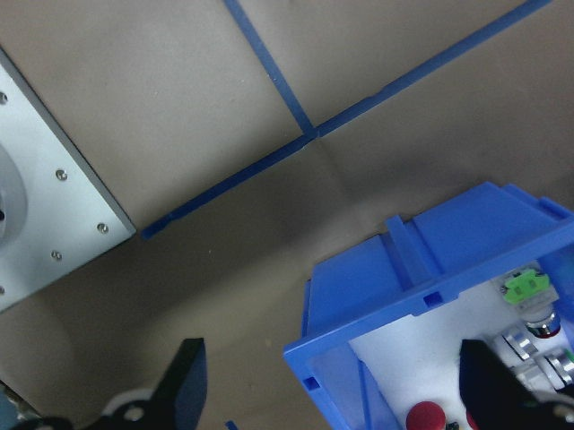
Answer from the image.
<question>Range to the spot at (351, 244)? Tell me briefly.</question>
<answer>Roughly 384 mm from the viewpoint.</answer>
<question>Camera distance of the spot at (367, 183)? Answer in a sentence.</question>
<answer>It's roughly 365 mm from the lens.</answer>
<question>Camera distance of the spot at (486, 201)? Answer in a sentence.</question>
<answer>It's 326 mm away.</answer>
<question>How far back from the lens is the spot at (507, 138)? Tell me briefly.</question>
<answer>345 mm or so.</answer>
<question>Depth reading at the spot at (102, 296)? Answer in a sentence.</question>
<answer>The depth is 420 mm.</answer>
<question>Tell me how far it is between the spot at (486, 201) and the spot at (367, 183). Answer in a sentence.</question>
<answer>That's roughly 97 mm.</answer>
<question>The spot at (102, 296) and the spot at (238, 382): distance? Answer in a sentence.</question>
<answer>It comes to 166 mm.</answer>
